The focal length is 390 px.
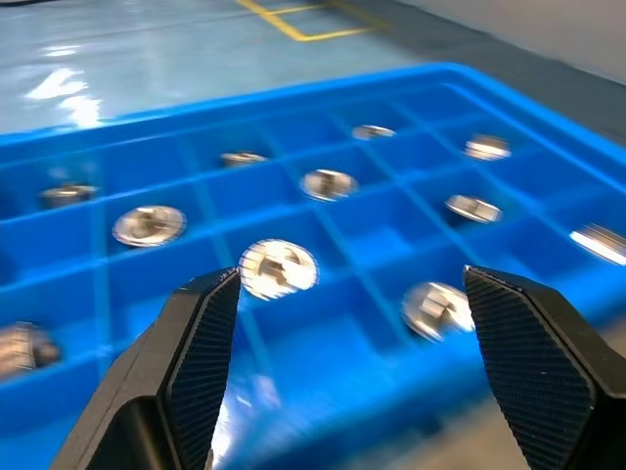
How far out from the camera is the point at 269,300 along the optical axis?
0.568ft

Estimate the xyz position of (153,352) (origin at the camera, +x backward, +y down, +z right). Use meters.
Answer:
(-0.067, 0.020, -0.027)

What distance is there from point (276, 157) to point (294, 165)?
0.036 m

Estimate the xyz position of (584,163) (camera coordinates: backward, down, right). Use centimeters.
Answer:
(-22.1, -4.2, 16.1)

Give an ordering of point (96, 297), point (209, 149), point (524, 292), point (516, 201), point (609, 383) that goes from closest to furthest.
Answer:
point (609, 383) < point (524, 292) < point (96, 297) < point (516, 201) < point (209, 149)

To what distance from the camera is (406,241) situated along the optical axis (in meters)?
0.235

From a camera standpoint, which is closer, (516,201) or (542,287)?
(542,287)

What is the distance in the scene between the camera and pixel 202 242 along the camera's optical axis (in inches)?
7.58

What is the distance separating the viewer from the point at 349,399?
0.372ft

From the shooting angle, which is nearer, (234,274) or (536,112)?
(234,274)

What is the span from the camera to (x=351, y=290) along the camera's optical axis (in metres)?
0.190

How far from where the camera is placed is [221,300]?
0.088 meters

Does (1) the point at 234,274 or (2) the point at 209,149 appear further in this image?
(2) the point at 209,149

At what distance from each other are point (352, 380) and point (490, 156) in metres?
0.202

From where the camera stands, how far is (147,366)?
64 mm

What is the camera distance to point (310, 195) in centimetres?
23.6

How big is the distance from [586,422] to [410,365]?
61 mm

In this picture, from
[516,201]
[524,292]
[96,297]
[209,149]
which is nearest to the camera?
[524,292]

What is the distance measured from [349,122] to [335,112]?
0.015 meters

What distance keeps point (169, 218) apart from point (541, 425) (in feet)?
0.632

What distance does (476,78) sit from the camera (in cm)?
28.6

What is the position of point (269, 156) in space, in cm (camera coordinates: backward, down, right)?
(-27.9, -5.7, -2.6)

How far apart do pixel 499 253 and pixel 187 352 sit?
195mm
